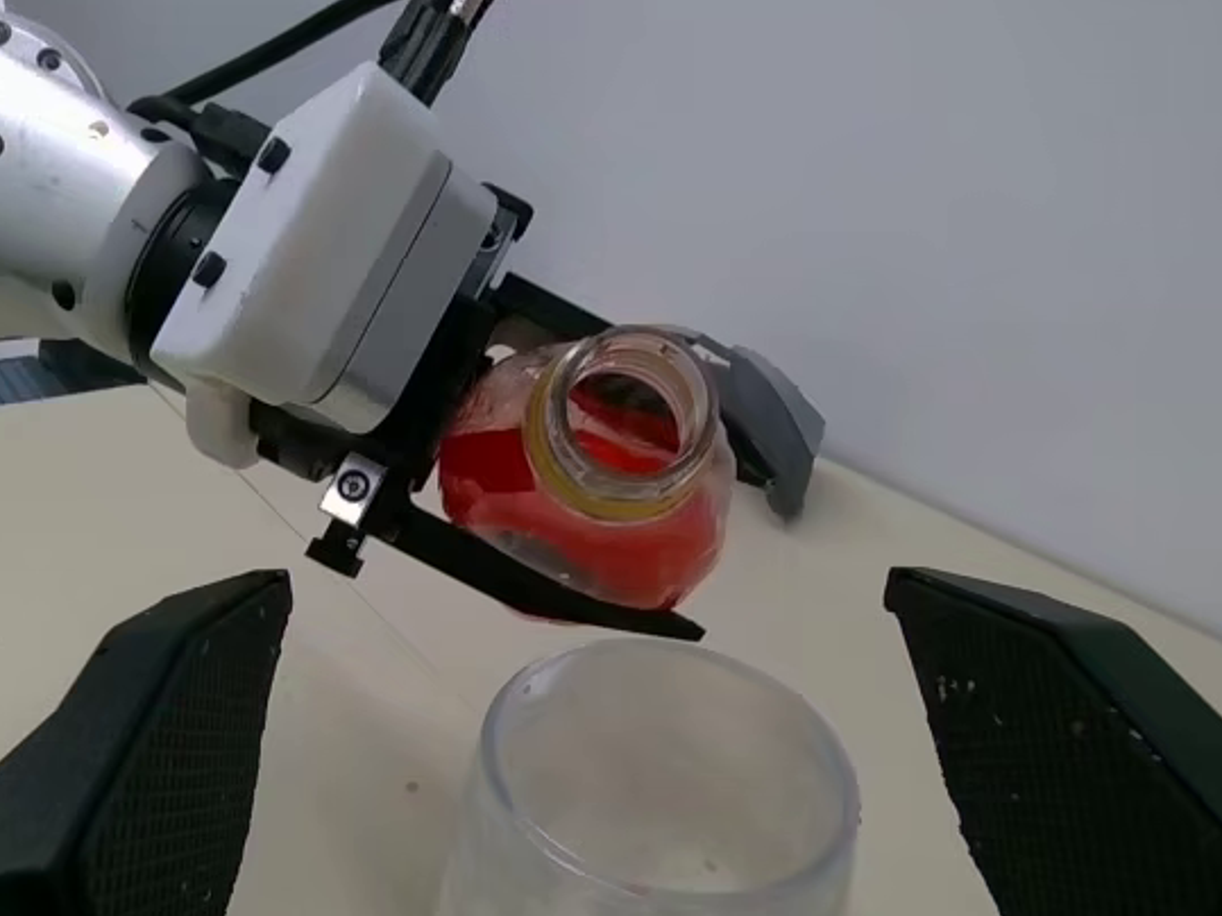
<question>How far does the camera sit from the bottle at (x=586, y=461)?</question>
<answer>5.8 in</answer>
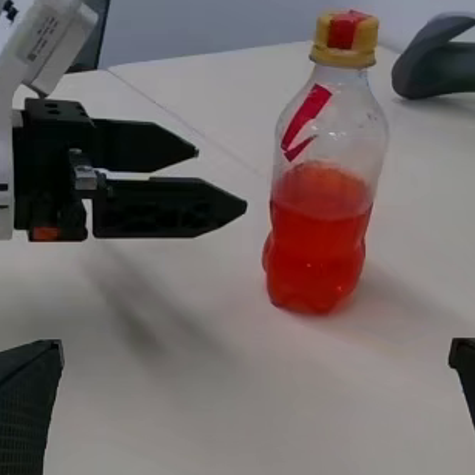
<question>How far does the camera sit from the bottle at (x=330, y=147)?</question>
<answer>11.8 in</answer>
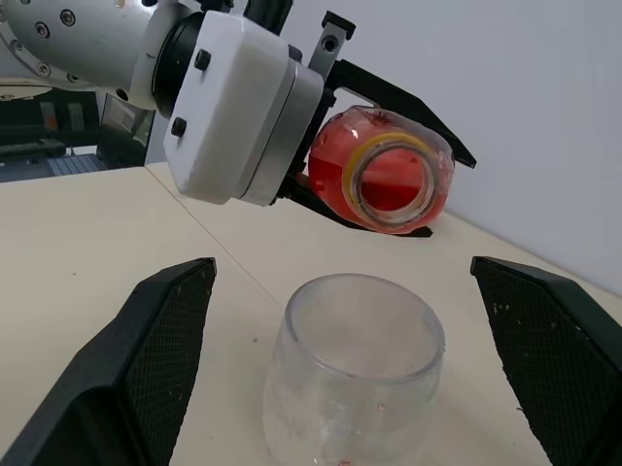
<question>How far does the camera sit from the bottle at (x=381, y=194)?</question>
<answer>5.6 in</answer>
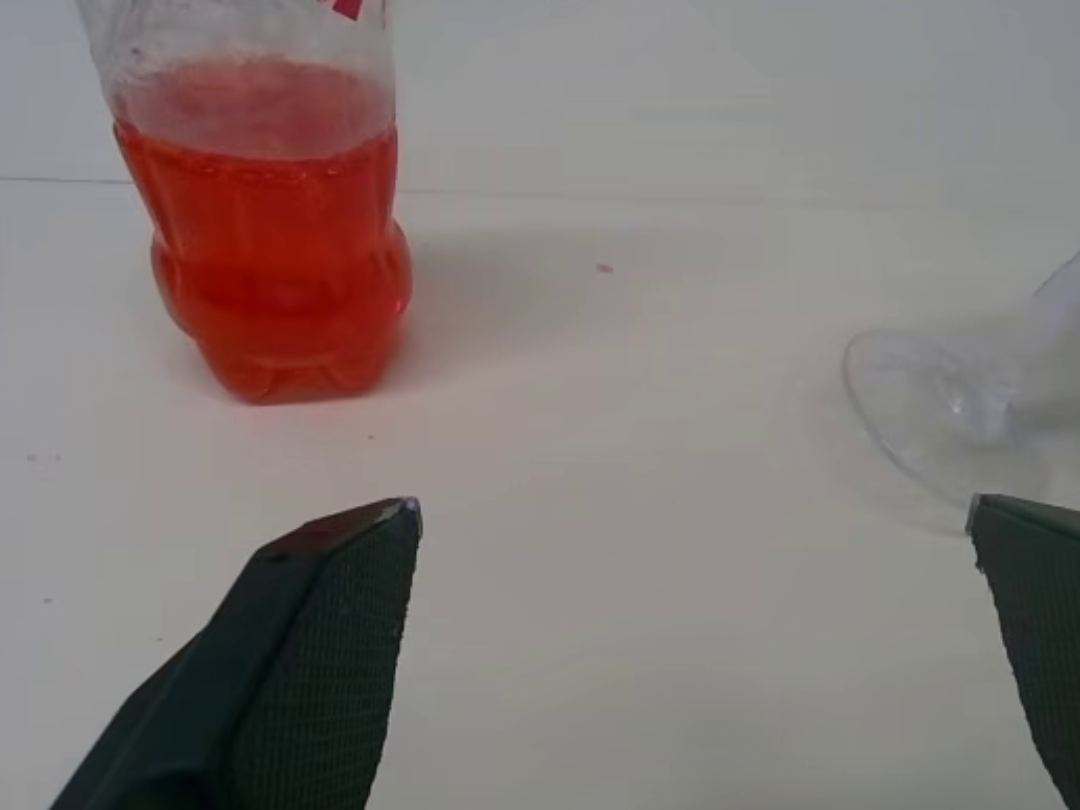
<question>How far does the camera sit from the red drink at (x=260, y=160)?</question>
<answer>6.7 in</answer>
